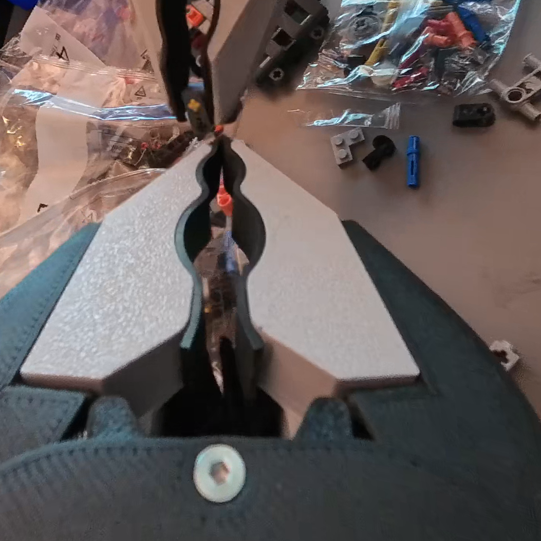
[INFO] closer to viewer the surface at (497, 449) vs the surface at (132, 243): surface at (497, 449)
[INFO] est. distance the surface at (132, 243) to the surface at (348, 299) (cm): 4.5
[INFO] additional distance the surface at (110, 156) beyond the surface at (206, 58) (cm): 12.9
[INFO] sensor-to-surface at (25, 88) distance (cm): 25.5
[INFO] the surface at (373, 336) depth estimate (cm): 7.6
[INFO] the surface at (348, 299) camera range (cm): 8.1
[INFO] dist the surface at (206, 58) to the surface at (110, 156) (cm): 15.4
